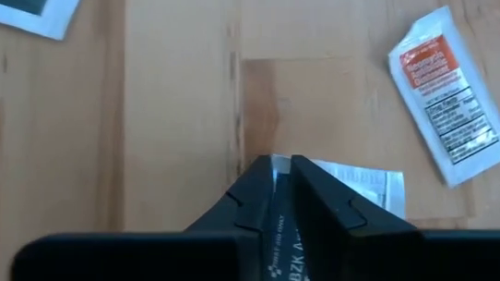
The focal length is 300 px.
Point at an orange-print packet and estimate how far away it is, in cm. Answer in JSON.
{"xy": [449, 97], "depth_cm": 11.9}
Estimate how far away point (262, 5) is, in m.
0.11
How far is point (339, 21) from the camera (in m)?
0.12
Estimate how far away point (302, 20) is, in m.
0.12
